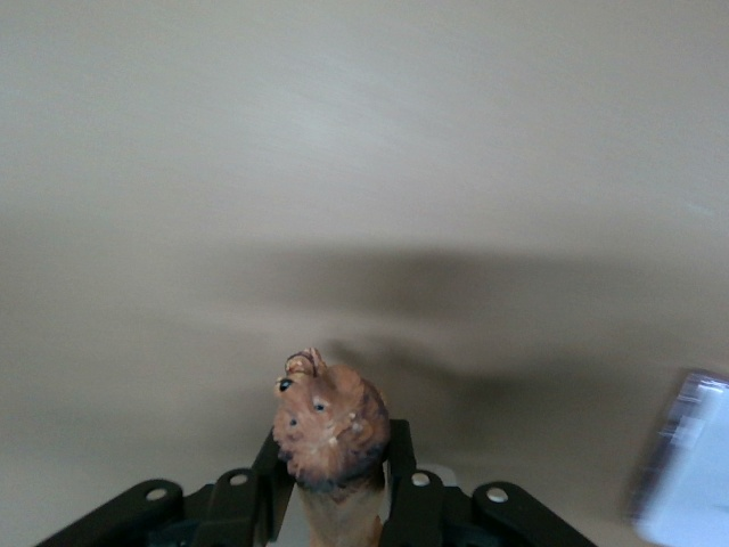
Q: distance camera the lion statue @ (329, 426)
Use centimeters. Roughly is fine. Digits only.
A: 12
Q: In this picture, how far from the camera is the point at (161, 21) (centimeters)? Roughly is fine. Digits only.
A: 19
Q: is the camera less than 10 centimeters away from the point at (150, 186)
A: no
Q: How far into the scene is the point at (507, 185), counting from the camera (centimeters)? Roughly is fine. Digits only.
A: 20
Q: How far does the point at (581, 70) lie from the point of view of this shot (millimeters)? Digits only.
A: 188
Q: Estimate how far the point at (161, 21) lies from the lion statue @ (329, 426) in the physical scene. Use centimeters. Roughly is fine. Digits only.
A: 19
